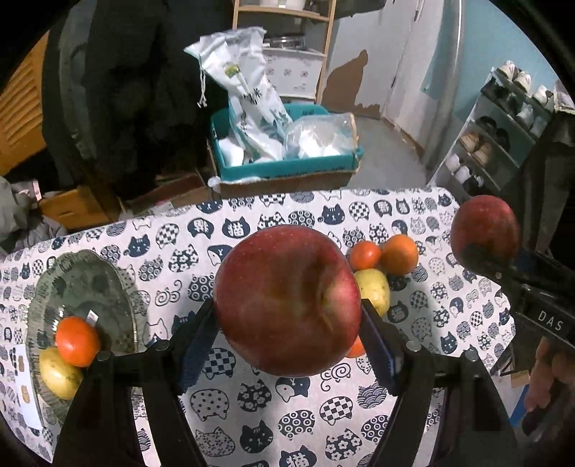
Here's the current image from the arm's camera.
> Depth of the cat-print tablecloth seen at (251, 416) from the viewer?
17.0cm
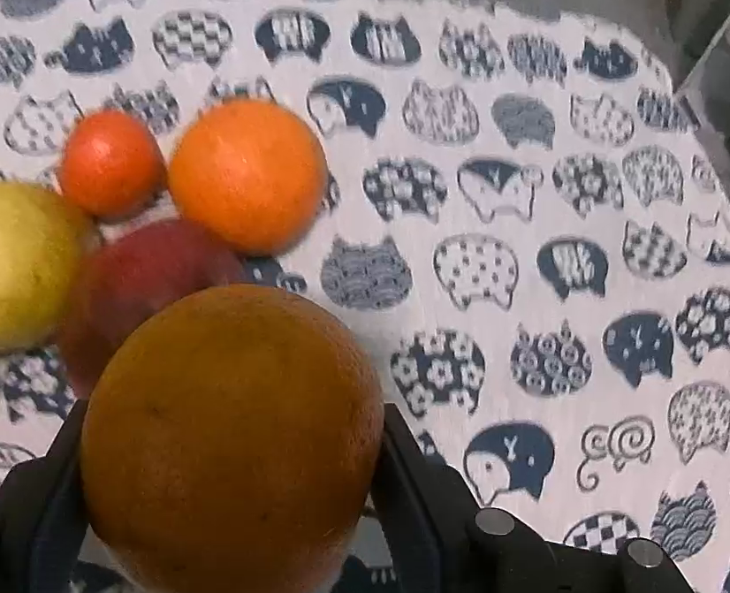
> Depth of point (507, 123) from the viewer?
28.1cm
